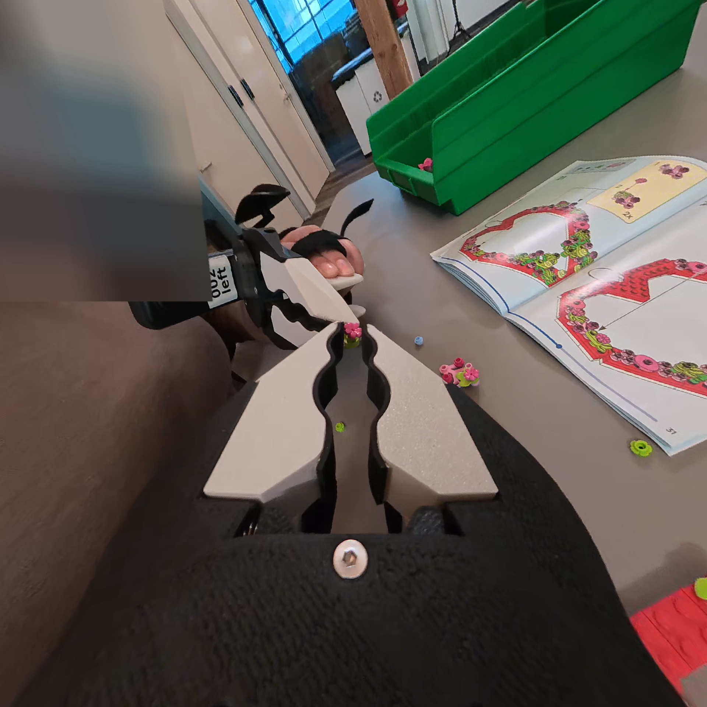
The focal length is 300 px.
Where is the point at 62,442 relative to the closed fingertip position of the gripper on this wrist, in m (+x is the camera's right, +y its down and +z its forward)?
(-0.182, 0.069, 0.032)

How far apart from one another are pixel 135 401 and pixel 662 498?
0.320 m

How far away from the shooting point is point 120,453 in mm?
207

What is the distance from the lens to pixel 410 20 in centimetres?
464.2

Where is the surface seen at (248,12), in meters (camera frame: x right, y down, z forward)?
(-1.024, -3.330, 2.898)

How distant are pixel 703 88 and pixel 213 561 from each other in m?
0.497

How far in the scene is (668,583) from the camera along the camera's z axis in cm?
11.6

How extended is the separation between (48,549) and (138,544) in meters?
0.181

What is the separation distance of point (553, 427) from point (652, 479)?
0.043 metres

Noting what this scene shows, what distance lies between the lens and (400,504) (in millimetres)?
72

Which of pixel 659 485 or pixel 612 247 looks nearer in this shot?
pixel 659 485

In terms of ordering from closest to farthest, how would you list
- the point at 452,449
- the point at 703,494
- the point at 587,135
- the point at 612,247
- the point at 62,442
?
the point at 452,449, the point at 703,494, the point at 62,442, the point at 612,247, the point at 587,135

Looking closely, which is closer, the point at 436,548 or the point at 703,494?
the point at 436,548

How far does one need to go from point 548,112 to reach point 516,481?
388 millimetres

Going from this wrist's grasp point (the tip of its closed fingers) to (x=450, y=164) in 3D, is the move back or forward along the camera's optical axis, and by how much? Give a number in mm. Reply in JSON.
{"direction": "forward", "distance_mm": 147}

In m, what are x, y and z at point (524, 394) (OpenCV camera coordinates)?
(0.108, 0.026, 0.187)

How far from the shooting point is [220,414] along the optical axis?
85 mm

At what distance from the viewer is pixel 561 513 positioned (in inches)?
2.38

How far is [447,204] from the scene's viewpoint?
350 millimetres

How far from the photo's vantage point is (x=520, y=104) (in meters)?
0.283

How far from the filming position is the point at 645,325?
0.172m

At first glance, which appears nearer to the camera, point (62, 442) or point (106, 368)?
point (62, 442)

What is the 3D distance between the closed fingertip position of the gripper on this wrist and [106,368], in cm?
20.2

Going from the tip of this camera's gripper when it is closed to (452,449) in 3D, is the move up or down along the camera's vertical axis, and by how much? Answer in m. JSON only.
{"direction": "down", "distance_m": 0.037}

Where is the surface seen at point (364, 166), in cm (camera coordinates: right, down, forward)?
(12.3, -210.9, 334.8)

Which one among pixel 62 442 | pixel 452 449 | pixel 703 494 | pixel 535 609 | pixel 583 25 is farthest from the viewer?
pixel 583 25

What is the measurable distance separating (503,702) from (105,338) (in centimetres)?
30.1
